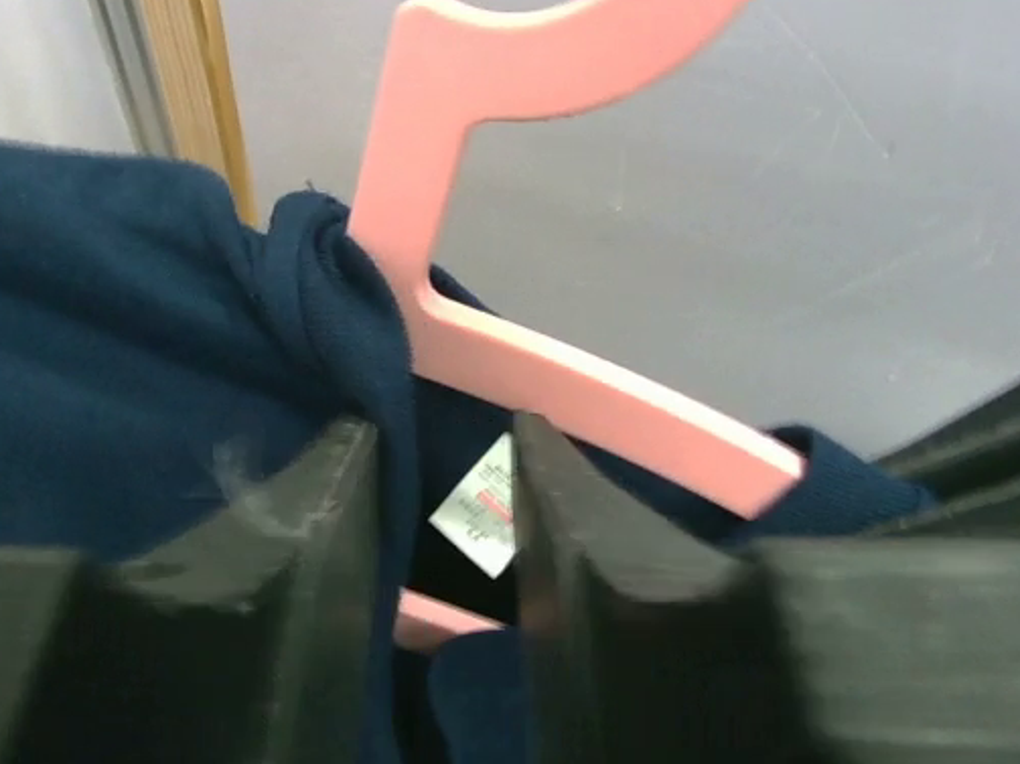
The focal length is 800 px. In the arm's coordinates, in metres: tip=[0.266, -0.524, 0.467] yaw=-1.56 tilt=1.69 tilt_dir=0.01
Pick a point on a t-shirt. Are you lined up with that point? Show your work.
T-shirt: at (47, 331)
Spot straight below the gripper: (444, 420)
Error right in the picture ~ -0.077 m
Error up in the picture ~ 0.015 m
Picture right, in the arm's axes = (cos(yaw), sin(yaw)) = (cos(-1.56), sin(-1.56)) = (0.011, -1.000)
Picture up, in the arm's axes = (-sin(yaw), cos(yaw)) = (1.000, 0.011)
Move = error right * picture right + error up * picture up = -0.077 * (0.011, -1.000) + 0.015 * (1.000, 0.011) = (0.014, 0.077) m
Target = tip + move = (0.266, -0.524) + (0.014, 0.077) = (0.280, -0.447) m
Distance to move = sqrt(0.014**2 + 0.077**2) = 0.078 m
Lined up (within 0.02 m)? 0.078 >= 0.02, so no
